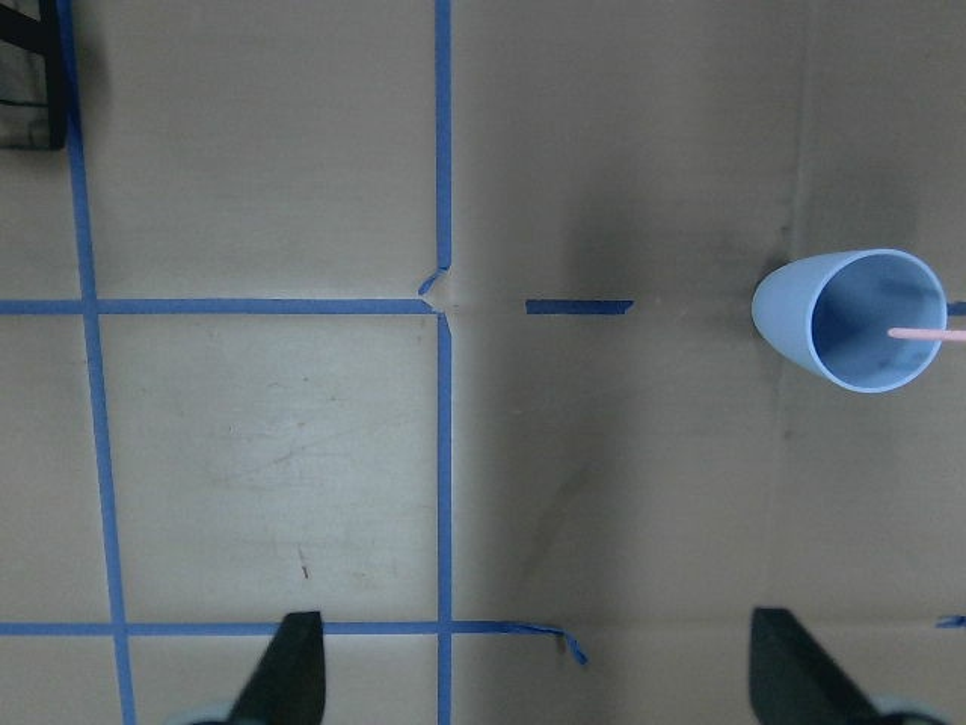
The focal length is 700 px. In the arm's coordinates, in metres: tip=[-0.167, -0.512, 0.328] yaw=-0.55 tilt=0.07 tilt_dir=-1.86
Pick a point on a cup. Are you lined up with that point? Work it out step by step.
Cup: at (817, 290)
Spot straight below the gripper: (495, 364)
Error right in the picture ~ 0.171 m
Error up in the picture ~ 0.057 m
Picture right, in the arm's axes = (cos(yaw), sin(yaw)) = (cos(-0.55), sin(-0.55)) = (0.853, -0.523)
Picture up, in the arm's axes = (-sin(yaw), cos(yaw)) = (0.523, 0.853)
Move = error right * picture right + error up * picture up = 0.171 * (0.853, -0.523) + 0.057 * (0.523, 0.853) = (0.176, -0.041) m
Goal = tip + move = (-0.167, -0.512) + (0.176, -0.041) = (0.009, -0.553) m
Length of the move = sqrt(0.176**2 + (-0.041)**2) = 0.181 m
Lined up (within 0.02 m)? 0.181 >= 0.02, so no
